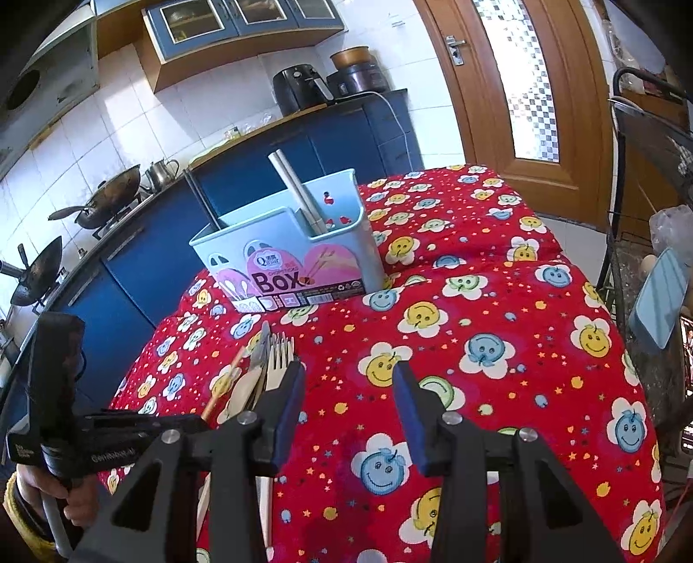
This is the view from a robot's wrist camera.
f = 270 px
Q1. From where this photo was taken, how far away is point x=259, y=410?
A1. Maybe 8.3 cm.

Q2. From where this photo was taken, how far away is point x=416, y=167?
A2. Maybe 141.7 cm.

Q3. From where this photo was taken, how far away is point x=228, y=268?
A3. Maybe 26.6 cm.

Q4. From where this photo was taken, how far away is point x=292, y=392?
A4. Maybe 9.6 cm.

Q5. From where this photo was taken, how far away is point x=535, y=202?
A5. Maybe 111.5 cm.

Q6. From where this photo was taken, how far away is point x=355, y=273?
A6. Maybe 24.8 cm.

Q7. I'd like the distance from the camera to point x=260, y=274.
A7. It's roughly 25.8 cm from the lens.

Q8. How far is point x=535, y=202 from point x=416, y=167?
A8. My estimate is 73.7 cm.

